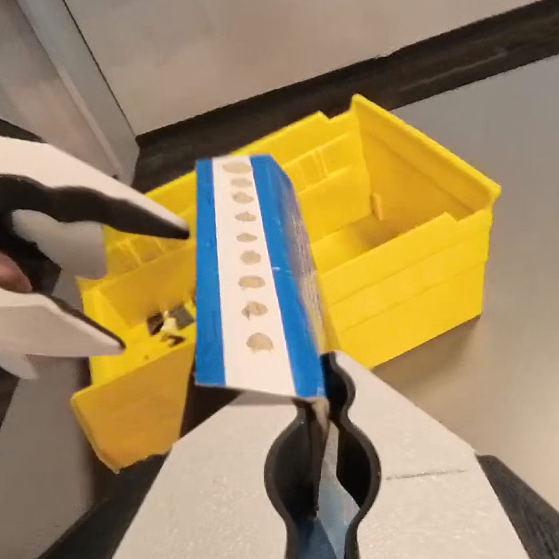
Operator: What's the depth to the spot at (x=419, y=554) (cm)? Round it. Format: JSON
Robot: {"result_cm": 7}
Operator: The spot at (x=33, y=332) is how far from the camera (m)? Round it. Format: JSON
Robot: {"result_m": 0.18}
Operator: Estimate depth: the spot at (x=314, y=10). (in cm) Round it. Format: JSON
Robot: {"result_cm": 273}
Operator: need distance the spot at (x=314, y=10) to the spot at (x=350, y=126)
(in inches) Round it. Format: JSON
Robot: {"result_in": 96}
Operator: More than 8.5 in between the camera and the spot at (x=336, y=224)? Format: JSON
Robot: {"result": true}
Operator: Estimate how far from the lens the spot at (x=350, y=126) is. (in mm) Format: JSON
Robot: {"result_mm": 506}
